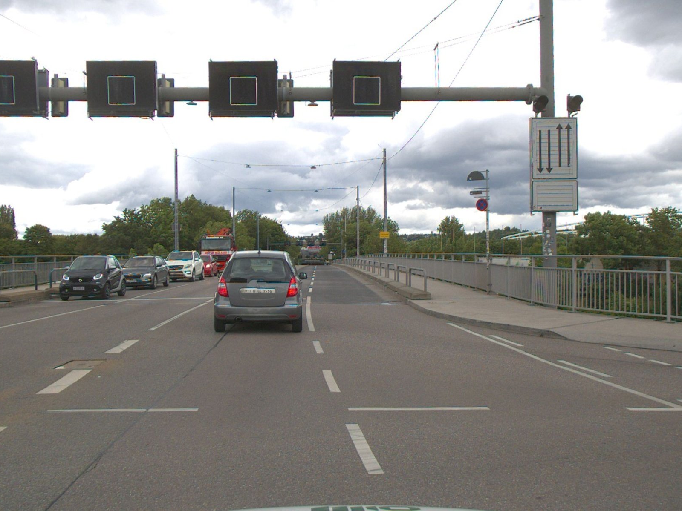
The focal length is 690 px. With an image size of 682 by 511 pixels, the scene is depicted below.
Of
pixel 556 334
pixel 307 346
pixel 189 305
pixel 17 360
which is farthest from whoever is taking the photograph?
pixel 189 305

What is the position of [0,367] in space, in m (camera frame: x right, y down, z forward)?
(-4.88, 1.53, 9.80)

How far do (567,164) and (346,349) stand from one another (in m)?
9.94

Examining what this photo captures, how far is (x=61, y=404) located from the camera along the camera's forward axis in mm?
7232

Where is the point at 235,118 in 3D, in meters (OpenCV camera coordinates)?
(-2.91, -3.63, 19.00)

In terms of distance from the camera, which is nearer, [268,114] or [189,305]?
[268,114]

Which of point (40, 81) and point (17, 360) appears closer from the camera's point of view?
point (17, 360)

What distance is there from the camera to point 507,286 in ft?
71.4

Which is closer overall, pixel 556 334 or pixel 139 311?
pixel 556 334

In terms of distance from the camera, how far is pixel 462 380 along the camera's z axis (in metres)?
8.79

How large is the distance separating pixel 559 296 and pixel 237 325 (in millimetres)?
8775

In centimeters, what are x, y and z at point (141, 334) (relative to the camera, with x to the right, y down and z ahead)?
(-391, 147, 1344)

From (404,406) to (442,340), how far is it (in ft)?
18.5

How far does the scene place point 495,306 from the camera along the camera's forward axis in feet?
59.5

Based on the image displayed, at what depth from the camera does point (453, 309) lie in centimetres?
1789

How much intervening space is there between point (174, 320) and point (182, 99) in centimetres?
590

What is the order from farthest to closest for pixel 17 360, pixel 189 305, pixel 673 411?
pixel 189 305 → pixel 17 360 → pixel 673 411

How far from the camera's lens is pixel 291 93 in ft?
60.2

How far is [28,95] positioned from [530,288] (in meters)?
14.4

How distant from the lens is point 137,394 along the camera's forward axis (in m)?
7.84

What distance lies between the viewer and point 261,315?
12.6 meters

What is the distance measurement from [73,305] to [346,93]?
10963 millimetres

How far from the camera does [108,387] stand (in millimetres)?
8266
